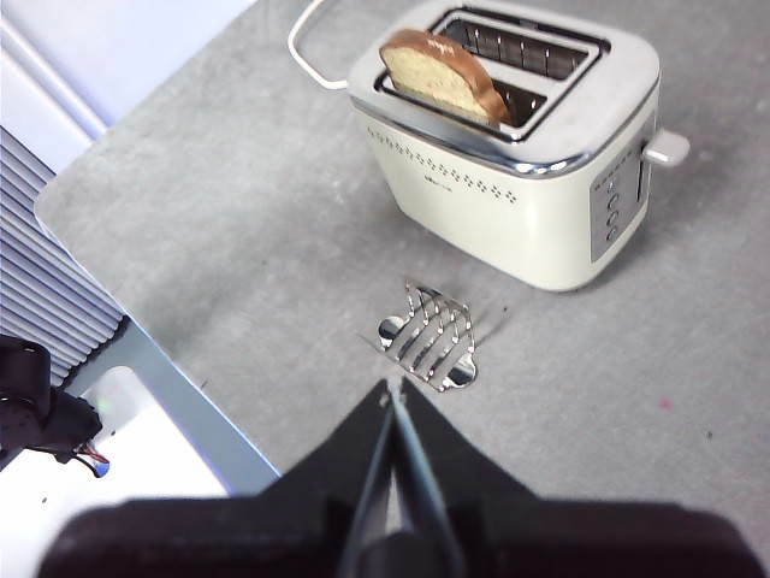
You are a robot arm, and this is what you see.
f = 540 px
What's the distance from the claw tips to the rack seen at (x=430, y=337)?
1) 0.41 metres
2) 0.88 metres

1

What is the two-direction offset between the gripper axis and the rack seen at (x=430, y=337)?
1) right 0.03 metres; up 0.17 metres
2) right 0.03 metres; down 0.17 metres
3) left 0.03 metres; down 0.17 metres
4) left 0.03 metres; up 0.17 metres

2

